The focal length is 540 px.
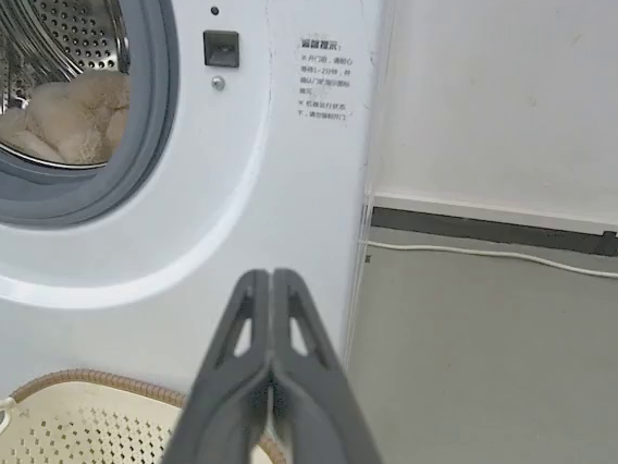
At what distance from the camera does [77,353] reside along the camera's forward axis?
1.730 feet

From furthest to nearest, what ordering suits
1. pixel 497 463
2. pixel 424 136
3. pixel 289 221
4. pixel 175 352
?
pixel 424 136, pixel 497 463, pixel 175 352, pixel 289 221

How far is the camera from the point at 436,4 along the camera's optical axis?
79.0cm

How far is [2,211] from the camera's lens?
1.550 ft

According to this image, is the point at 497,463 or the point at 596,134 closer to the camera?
the point at 497,463

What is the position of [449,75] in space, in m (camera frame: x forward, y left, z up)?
(0.833, -0.201, 0.225)

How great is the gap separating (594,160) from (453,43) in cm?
27.6

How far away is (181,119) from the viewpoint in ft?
1.290

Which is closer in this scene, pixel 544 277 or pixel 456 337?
pixel 456 337

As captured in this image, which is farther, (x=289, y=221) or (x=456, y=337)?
(x=456, y=337)

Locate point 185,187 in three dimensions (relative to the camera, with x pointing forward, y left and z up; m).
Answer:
(0.422, 0.098, 0.035)

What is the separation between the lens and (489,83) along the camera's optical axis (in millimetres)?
828

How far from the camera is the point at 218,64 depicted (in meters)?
0.365

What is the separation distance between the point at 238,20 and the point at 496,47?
21.96 inches

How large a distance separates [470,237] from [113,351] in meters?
0.651

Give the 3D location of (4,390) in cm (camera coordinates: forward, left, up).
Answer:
(60.3, 37.0, -19.0)

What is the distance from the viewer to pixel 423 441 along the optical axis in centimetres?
66.3

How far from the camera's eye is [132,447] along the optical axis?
563 mm

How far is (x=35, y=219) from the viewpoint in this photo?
46.9cm

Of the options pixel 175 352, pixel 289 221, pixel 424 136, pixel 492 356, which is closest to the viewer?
pixel 289 221

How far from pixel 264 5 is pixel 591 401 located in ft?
2.174

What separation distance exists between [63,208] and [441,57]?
1.932 feet

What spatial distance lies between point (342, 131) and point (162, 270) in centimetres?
20.9
